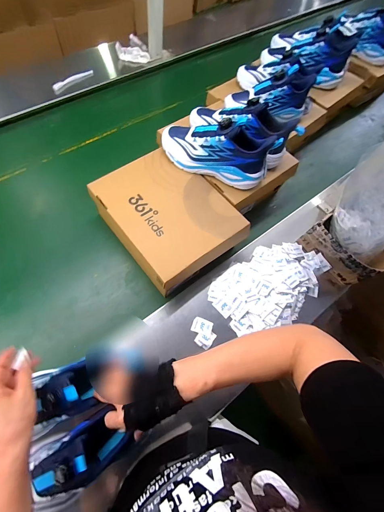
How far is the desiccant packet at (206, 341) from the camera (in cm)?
52.1
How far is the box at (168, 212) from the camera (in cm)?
59.7
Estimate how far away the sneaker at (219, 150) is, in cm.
56.9
